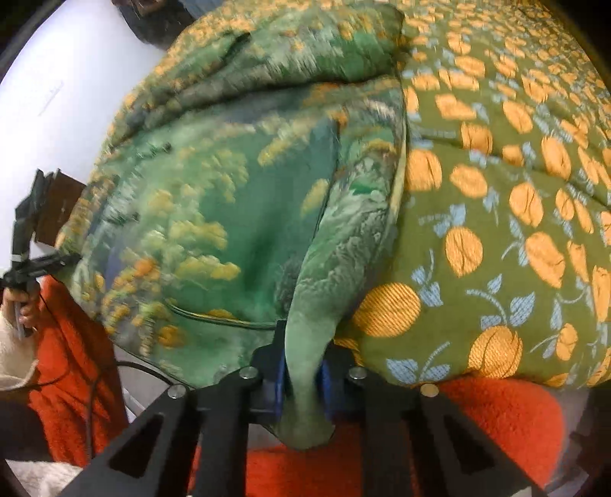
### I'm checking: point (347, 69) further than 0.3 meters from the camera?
no

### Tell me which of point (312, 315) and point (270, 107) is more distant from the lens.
That would be point (270, 107).

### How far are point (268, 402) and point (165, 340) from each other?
Around 0.100 meters, point to point.

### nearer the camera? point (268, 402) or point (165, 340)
Looks like point (268, 402).

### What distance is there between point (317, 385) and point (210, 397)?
Looks like 0.042 meters.

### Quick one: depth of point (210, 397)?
Depth: 0.065 meters.

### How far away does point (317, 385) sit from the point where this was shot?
0.084 meters from the camera.

